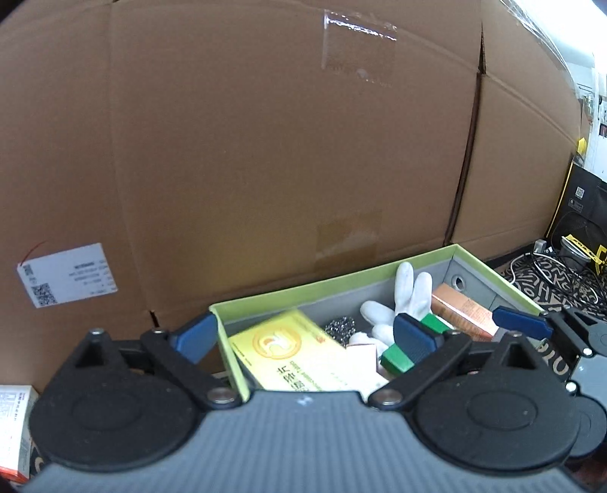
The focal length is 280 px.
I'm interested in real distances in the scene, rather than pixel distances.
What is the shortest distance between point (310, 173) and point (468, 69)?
0.693ft

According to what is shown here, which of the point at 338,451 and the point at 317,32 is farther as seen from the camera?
the point at 317,32

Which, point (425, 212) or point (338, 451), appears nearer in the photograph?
point (338, 451)

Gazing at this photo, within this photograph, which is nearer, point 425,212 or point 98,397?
point 98,397

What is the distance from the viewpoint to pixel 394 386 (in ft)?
0.215

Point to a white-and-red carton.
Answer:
[13, 432]

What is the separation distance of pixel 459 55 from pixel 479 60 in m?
0.043

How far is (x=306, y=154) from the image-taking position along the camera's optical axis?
7.45 inches

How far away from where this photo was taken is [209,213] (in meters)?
0.177

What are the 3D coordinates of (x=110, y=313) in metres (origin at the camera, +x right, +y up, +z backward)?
(-0.147, -0.050, -0.172)

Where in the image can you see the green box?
[398,357]

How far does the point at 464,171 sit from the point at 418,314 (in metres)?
0.175

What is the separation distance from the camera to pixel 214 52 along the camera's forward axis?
0.129 metres

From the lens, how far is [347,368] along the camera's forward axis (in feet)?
0.566

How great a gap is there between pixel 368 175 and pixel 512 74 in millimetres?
281

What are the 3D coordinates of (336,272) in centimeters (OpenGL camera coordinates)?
(2.9, -2.4, -25.7)

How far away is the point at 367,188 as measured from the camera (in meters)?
0.228

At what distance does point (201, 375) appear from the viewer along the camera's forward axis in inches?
2.73

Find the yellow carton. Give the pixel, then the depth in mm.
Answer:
(288, 349), 185 mm

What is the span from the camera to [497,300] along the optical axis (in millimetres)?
251
